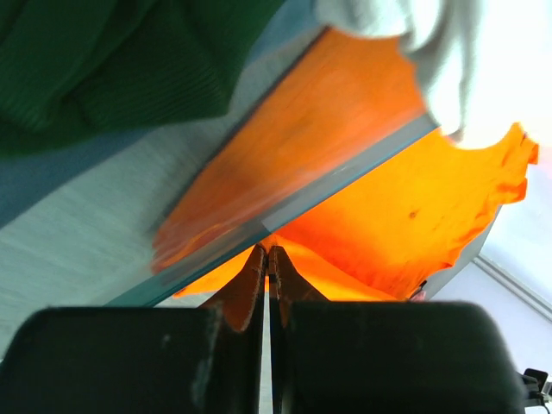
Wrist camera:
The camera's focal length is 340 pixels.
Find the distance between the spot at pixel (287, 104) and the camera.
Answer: Looks like 176 millimeters.
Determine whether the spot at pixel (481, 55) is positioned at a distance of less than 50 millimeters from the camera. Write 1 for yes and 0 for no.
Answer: 0
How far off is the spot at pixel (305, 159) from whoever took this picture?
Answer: It's about 217 millimeters away.
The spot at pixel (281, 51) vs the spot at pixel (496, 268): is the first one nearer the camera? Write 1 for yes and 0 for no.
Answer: 1
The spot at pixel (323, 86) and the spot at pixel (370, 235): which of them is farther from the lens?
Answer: The spot at pixel (370, 235) is the more distant one.
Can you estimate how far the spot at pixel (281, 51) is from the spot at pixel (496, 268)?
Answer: That's roughly 985 millimeters.
